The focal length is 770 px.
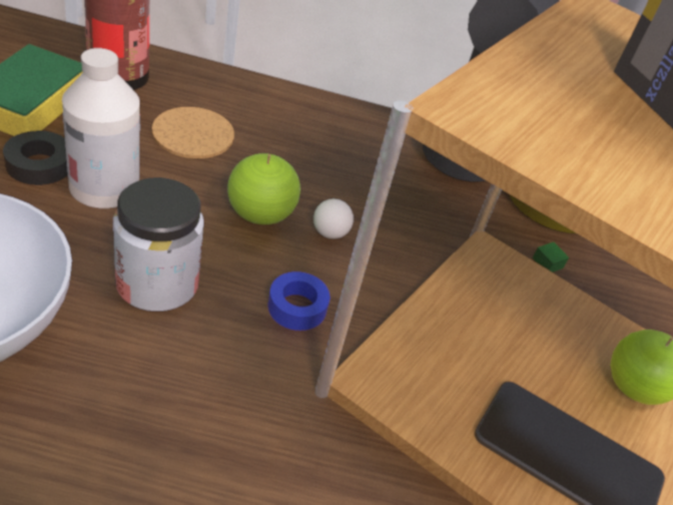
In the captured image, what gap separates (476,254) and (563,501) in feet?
0.892

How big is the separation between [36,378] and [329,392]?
233 mm

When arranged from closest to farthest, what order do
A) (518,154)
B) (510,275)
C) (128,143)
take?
(518,154) → (128,143) → (510,275)

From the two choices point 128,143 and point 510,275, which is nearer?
point 128,143

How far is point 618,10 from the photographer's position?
0.605m

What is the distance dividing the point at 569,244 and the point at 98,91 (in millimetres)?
514

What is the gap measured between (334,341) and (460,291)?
7.66 inches

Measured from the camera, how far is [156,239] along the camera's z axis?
24.18 inches

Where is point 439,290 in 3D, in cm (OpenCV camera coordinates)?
(9.9, 3.6, 73.6)

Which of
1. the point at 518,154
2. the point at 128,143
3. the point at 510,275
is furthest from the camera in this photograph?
the point at 510,275

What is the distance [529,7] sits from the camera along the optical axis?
0.744 m

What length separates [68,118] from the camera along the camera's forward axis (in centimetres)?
69.4

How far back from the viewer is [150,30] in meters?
2.255

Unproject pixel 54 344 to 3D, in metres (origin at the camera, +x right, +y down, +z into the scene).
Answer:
(-0.231, 0.075, 0.635)

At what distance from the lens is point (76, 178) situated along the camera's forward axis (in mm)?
738

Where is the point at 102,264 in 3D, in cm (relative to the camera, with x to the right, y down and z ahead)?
(-21.3, 1.1, 70.5)

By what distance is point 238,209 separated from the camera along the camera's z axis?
2.466ft

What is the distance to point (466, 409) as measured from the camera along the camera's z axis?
25.25 inches

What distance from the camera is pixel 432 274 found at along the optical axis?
30.43 inches

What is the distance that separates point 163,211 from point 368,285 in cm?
22.0

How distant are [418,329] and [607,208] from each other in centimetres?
30.7
